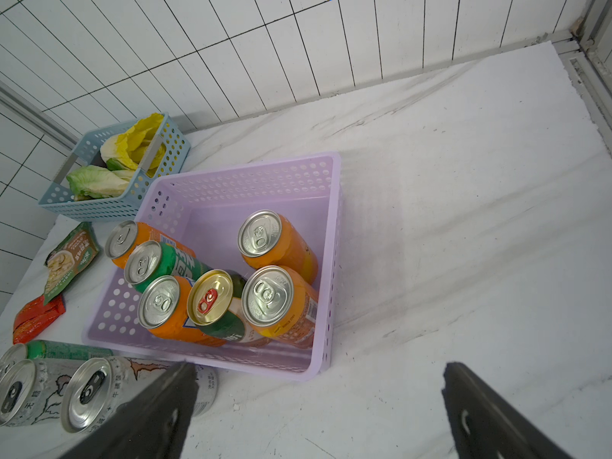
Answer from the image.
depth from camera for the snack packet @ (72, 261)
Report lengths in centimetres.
About 56.9 centimetres from the camera.
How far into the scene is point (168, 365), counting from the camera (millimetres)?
It's roughly 294 millimetres from the lens.
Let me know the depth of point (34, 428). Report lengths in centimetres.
I'd estimate 42.2 centimetres.
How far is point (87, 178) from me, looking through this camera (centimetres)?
The depth is 54.4 centimetres.
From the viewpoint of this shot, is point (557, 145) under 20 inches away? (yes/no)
yes
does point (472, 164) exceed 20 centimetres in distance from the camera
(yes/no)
yes
